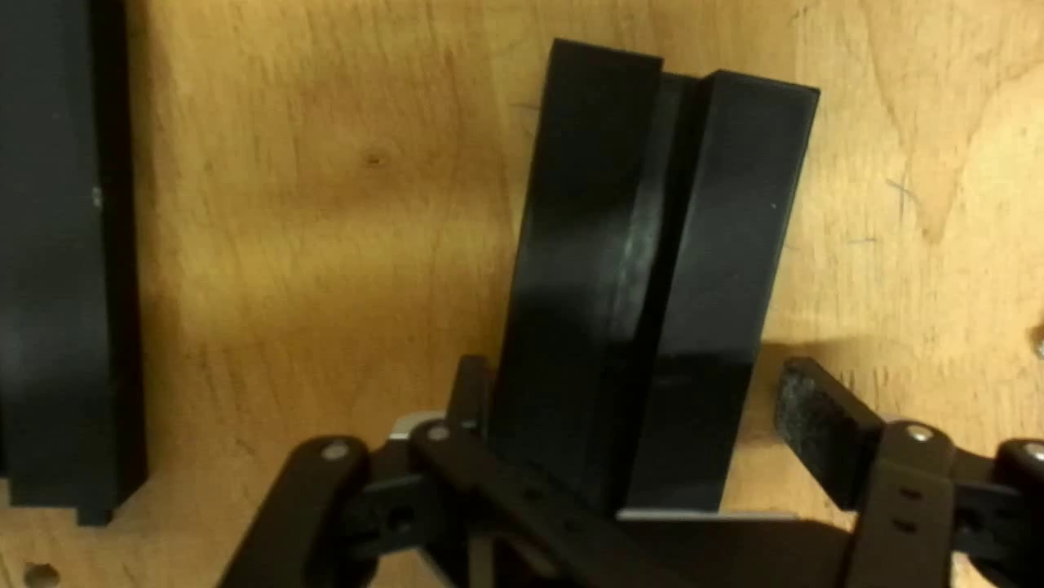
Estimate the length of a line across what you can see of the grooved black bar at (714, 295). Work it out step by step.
Real size ≈ 2.5 cm
Opposite edges: (670, 285), (766, 308)
Apparent size = sqrt((766 - 670)^2 + (308 - 285)^2) = 99 px
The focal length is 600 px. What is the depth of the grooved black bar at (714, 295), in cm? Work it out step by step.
Distance from the camera = focal length * real size / apparent size = 600 * 2.5 / 99 = 15.2 cm
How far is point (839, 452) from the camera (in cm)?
13.3
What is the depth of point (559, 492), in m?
0.091
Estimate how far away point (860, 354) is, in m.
0.170
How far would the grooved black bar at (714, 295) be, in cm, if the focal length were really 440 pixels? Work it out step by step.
Distance from the camera = focal length * real size / apparent size = 440 * 2.5 / 99 = 11.1 cm
